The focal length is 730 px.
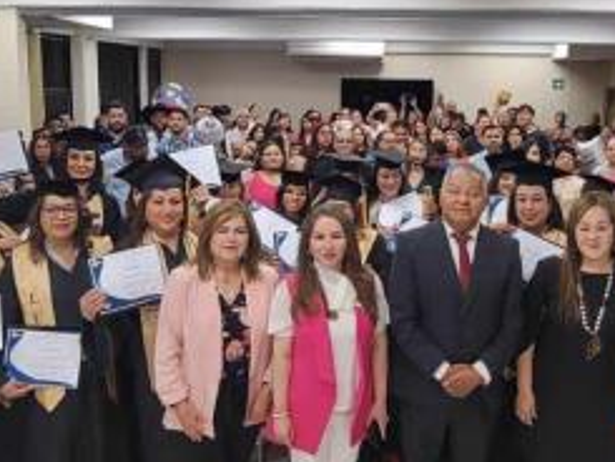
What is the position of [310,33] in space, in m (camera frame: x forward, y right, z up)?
(11.66, 0.07, 3.20)

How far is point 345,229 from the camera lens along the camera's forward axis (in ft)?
8.51

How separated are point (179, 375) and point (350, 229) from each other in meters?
0.81

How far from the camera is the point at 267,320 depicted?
8.83ft

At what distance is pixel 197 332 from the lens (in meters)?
2.68

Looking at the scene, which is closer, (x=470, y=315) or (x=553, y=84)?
(x=470, y=315)

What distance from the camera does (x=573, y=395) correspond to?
266 cm

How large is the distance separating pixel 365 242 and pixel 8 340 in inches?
65.5

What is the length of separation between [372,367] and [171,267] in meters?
0.95

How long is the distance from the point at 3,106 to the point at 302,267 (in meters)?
5.55

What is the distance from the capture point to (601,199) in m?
2.55

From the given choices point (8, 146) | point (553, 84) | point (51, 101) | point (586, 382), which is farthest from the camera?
point (553, 84)

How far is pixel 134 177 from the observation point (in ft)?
10.5

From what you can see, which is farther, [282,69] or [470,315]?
[282,69]

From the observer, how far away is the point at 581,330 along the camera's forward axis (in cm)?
259

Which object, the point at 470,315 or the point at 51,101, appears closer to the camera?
the point at 470,315

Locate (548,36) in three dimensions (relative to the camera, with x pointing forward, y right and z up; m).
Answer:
(10.16, 3.46, 2.80)

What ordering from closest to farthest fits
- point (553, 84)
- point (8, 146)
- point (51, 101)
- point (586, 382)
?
point (586, 382)
point (8, 146)
point (51, 101)
point (553, 84)

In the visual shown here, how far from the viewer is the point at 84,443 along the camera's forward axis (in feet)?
10.0

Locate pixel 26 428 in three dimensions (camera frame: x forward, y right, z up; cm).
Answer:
(302, -110, -77)

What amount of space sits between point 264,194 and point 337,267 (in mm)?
1928

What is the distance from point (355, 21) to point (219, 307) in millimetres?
9323

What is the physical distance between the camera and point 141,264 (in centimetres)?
291
